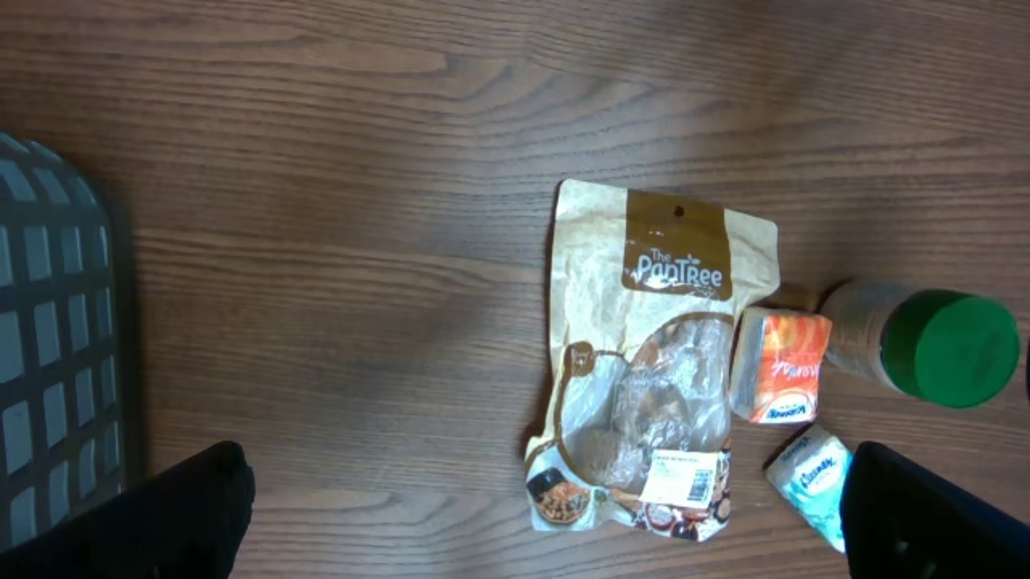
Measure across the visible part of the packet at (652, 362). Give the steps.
Physical size ≈ 21.4 cm
Edge pixels: (633, 525), (673, 196)
Size in the image = √((673 − 633)² + (525 − 196)²) = 331 px
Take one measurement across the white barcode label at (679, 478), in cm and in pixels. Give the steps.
Physical size ≈ 3.5 cm
Edge pixels: (676, 505), (682, 453)
Size in the image = √((682 − 676)² + (505 − 453)²) = 52 px
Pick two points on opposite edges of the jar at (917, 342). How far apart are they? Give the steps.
Physical size ≈ 6.2 cm
Edge pixels: (908, 393), (928, 289)
Size in the image = √((928 − 908)² + (393 − 289)²) = 106 px
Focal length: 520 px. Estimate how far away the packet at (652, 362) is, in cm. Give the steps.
Depth = focal length × physical size / size in the image = 520 × 21.4 / 331 = 33.6 cm
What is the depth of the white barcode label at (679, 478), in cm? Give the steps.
Depth = focal length × physical size / size in the image = 520 × 3.5 / 52 = 35.0 cm
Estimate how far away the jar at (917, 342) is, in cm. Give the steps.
Depth = focal length × physical size / size in the image = 520 × 6.2 / 106 = 30.4 cm
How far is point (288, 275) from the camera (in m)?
0.322
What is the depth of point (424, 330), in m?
0.336
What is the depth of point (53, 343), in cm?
22.7
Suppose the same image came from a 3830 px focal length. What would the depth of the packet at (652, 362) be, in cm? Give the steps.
Depth = focal length × physical size / size in the image = 3830 × 21.4 / 331 = 247.6 cm
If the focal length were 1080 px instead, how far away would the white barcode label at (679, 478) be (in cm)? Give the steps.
Depth = focal length × physical size / size in the image = 1080 × 3.5 / 52 = 72.7 cm
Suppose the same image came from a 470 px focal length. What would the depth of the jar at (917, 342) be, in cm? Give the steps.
Depth = focal length × physical size / size in the image = 470 × 6.2 / 106 = 27.5 cm
